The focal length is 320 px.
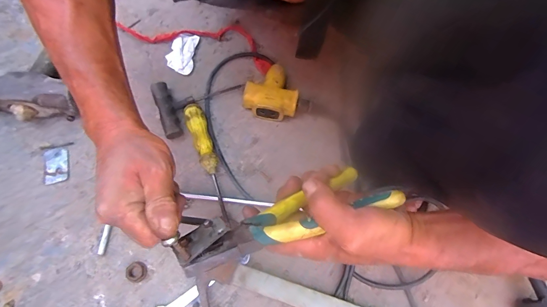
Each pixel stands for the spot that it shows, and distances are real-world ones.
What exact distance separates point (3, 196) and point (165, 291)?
10.60 inches

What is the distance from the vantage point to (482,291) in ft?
1.447

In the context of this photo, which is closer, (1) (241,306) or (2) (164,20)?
(1) (241,306)

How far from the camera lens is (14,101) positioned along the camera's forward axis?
455mm

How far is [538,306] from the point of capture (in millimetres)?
397

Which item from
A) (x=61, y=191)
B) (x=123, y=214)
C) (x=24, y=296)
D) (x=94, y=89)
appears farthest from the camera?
(x=61, y=191)

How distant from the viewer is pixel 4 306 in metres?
0.398

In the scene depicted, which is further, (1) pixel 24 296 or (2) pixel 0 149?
(2) pixel 0 149

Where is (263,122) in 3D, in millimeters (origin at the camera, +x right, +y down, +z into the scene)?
(-17, -50, 514)

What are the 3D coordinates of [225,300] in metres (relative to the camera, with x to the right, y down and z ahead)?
(-0.063, 0.194, 0.419)

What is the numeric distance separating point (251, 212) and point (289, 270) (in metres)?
0.170

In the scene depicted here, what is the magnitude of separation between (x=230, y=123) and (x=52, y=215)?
0.930 feet

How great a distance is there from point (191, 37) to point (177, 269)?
0.385 m

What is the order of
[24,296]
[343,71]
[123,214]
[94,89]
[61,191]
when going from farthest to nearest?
[343,71] → [61,191] → [24,296] → [94,89] → [123,214]

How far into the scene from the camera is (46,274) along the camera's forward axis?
0.417 meters

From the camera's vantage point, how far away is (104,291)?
413 mm

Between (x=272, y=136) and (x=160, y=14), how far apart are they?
0.327 metres

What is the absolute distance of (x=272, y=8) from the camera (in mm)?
580

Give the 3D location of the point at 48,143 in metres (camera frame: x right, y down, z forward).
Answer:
(-0.341, -0.016, 0.484)

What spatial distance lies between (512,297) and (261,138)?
420 mm

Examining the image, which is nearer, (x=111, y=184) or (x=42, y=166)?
(x=111, y=184)

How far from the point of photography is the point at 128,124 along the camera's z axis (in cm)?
29.1

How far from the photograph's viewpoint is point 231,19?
1.935 ft
